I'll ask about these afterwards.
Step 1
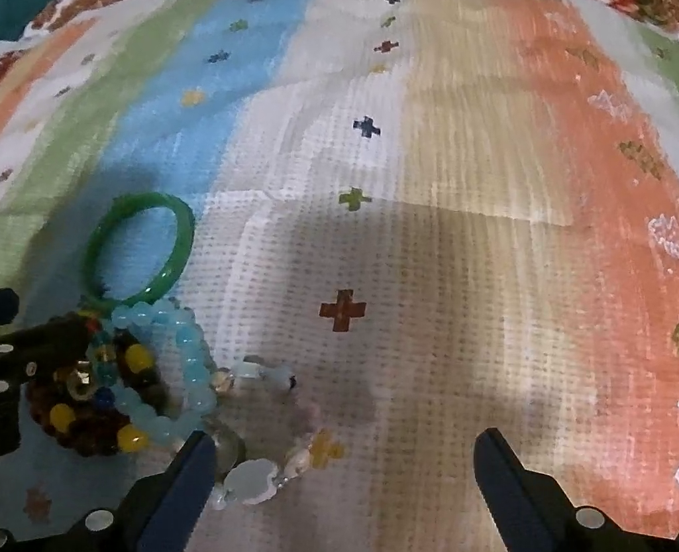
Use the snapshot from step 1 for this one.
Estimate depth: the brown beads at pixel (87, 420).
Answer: 14.6cm
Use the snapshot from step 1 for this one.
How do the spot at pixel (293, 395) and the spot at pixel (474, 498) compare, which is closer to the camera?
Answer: the spot at pixel (474, 498)
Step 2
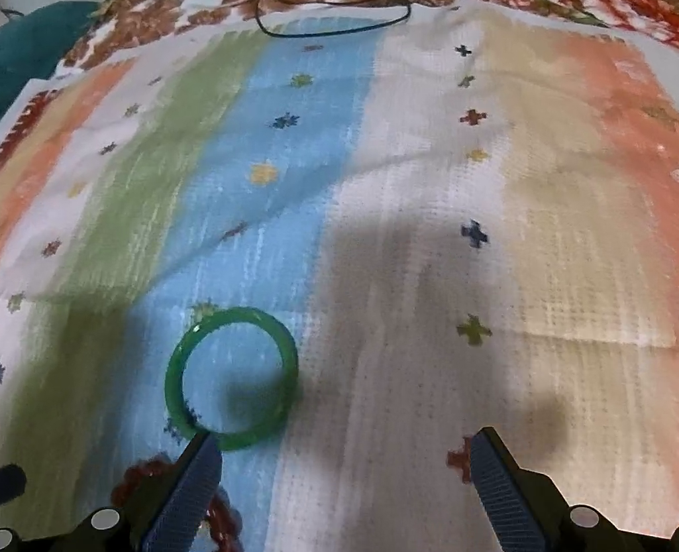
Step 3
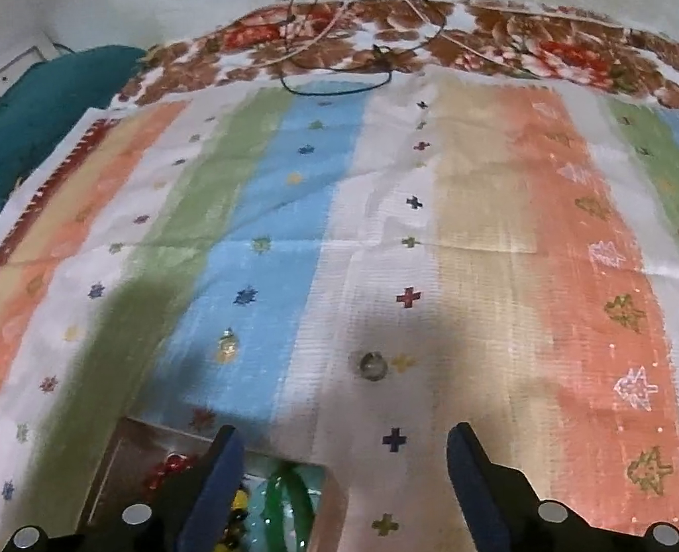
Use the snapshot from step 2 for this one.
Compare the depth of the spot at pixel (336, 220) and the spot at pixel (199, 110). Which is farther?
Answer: the spot at pixel (199, 110)
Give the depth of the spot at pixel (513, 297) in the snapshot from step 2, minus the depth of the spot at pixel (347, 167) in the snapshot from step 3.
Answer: -27.0cm
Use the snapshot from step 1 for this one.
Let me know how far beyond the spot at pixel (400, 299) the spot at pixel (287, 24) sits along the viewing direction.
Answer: 15.3cm
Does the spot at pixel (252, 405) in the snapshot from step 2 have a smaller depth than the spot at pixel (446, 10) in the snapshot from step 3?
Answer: yes
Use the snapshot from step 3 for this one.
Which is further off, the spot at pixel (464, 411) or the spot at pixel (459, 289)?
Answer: the spot at pixel (459, 289)
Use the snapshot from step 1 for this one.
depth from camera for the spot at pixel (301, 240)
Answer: 19.4cm
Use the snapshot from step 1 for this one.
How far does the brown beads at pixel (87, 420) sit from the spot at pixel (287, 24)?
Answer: 35.0cm
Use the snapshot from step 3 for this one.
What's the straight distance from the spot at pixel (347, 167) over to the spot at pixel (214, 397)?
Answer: 29.2cm
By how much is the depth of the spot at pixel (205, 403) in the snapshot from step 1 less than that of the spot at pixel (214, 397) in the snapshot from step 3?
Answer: 13.6cm
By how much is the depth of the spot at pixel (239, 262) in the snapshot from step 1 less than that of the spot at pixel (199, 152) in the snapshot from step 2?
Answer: 11.4cm
